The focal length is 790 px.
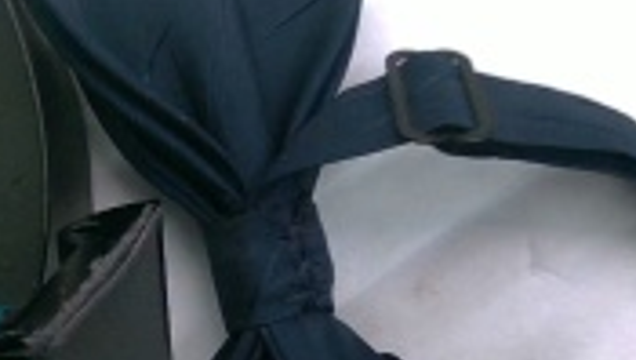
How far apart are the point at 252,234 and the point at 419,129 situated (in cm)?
2.8

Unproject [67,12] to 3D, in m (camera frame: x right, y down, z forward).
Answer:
(-0.029, -0.019, 0.094)

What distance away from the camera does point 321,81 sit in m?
0.103

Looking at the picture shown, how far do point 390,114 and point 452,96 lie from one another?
0.049ft

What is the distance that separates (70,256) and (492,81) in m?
0.066

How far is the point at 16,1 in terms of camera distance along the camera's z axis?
99 millimetres

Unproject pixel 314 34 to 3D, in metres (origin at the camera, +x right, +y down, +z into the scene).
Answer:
(0.000, -0.019, 0.107)

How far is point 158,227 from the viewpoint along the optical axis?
96 mm

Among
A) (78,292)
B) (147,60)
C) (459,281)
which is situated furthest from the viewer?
(459,281)

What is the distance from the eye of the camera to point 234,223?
0.315ft

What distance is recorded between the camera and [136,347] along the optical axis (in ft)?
0.282

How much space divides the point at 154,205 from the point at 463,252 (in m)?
0.056

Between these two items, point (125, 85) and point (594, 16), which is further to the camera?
point (594, 16)

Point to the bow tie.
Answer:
(248, 274)

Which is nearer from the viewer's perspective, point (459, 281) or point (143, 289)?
point (143, 289)

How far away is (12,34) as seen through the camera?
0.131 metres

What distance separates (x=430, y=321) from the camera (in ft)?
0.423

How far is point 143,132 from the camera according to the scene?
0.313 feet
